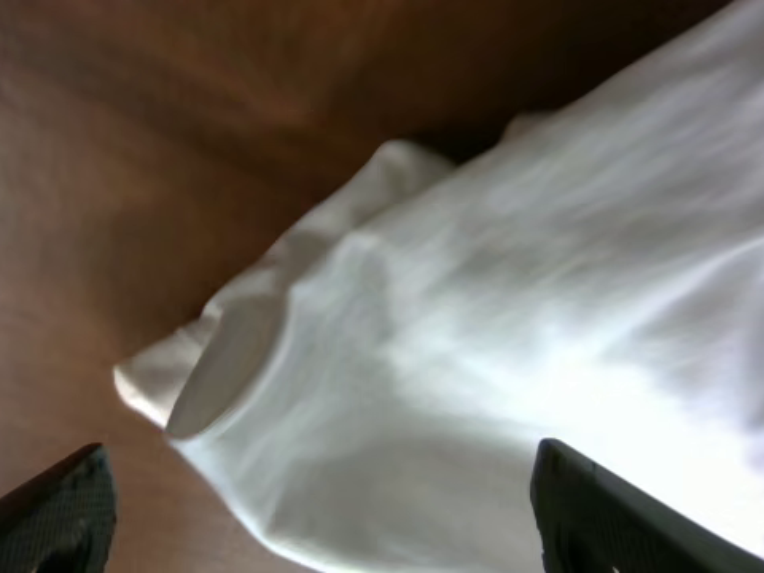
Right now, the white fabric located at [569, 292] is 0.083m from the gripper tips.
